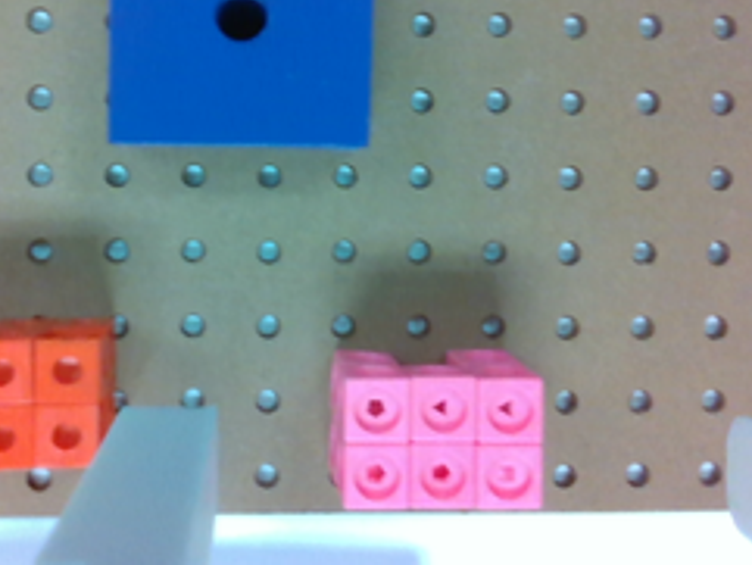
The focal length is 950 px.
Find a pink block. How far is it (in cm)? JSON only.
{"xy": [510, 469], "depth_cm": 29.0}
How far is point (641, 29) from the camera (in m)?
0.323
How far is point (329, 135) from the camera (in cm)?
29.0
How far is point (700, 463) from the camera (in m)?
0.331
